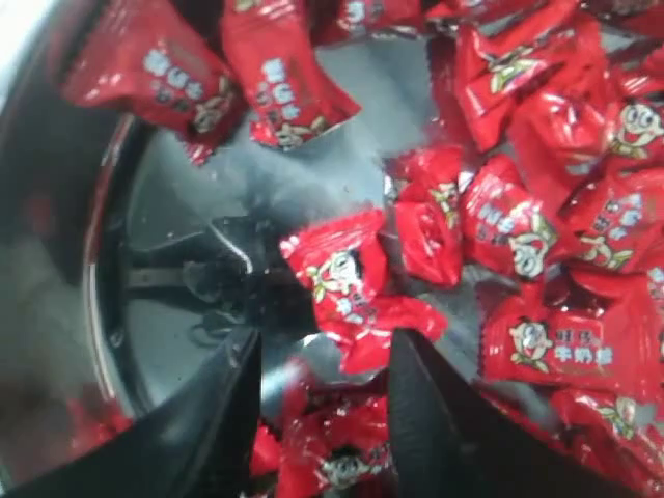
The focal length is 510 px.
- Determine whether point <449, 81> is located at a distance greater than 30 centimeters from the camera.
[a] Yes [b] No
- [b] No
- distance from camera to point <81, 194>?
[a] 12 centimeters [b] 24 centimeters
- [a] 12 centimeters
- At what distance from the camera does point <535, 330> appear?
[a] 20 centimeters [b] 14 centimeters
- [b] 14 centimeters
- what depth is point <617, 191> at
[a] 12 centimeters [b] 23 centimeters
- [a] 12 centimeters
